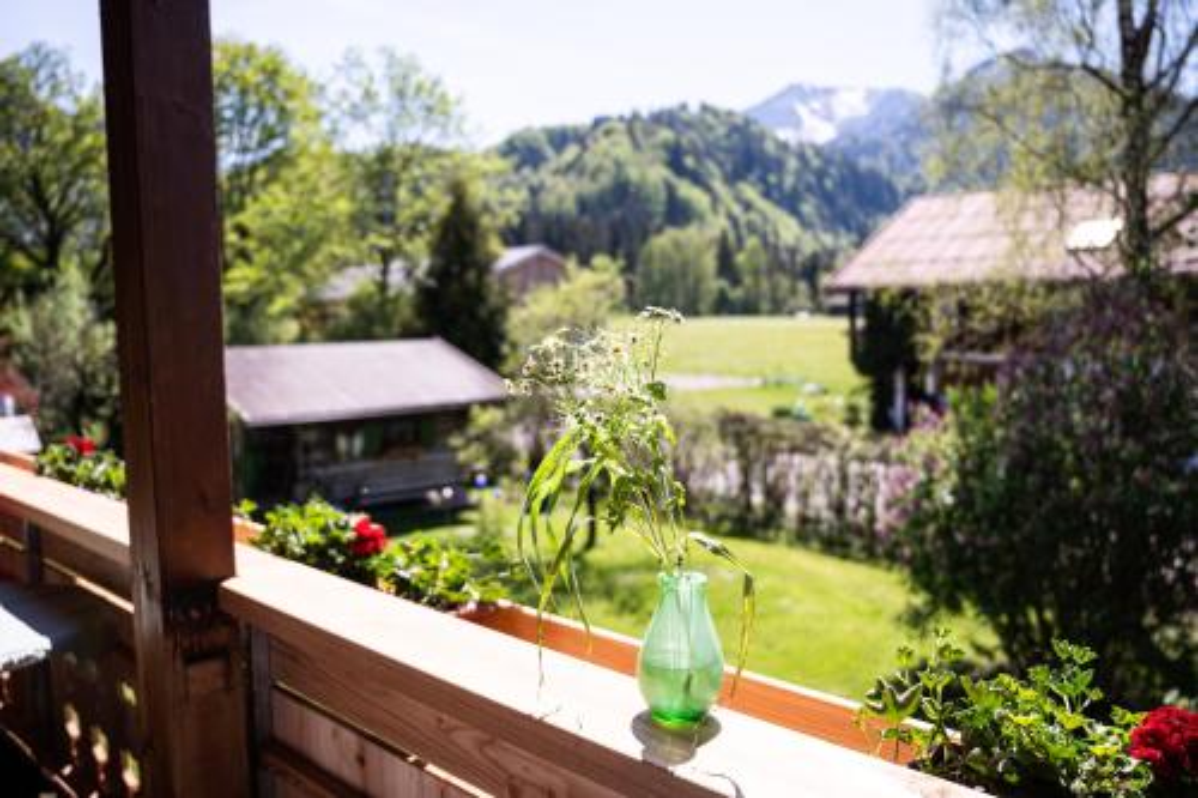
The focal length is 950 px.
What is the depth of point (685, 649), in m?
1.288
